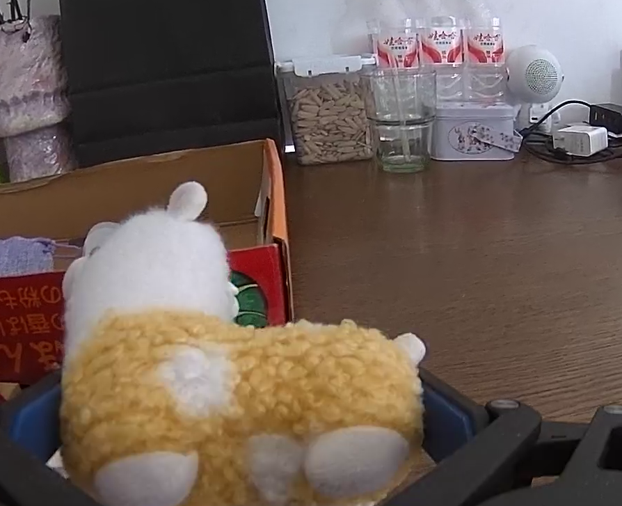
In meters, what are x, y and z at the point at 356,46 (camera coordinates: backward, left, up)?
(-0.663, -0.067, 0.278)

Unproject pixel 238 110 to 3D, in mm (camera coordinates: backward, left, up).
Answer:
(-582, 82, 166)

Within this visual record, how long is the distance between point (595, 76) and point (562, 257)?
1.661 ft

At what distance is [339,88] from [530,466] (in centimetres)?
54.8

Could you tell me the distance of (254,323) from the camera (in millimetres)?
227

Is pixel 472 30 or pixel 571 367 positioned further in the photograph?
pixel 472 30

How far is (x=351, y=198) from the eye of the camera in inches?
19.32

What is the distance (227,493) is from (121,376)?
0.110 feet

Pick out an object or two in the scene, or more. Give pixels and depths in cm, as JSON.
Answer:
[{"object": "fluffy alpaca plush", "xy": [236, 388], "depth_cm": 10.5}]

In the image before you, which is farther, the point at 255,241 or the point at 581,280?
the point at 255,241

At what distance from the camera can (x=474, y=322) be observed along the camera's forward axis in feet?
0.914

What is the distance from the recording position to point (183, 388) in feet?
0.336

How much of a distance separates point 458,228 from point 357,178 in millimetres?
177

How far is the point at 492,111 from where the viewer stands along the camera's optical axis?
56.3 cm

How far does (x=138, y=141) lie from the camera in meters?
0.593

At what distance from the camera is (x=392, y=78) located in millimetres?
568

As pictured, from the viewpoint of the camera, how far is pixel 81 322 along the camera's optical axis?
0.123 meters

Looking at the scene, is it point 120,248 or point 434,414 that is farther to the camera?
point 120,248
